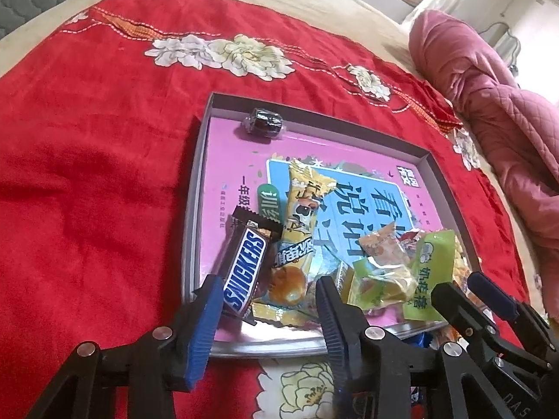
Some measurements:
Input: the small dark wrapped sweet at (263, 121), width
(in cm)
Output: 3.9
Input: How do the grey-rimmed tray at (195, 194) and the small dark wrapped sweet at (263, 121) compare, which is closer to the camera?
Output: grey-rimmed tray
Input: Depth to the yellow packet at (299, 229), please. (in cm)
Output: 17.3
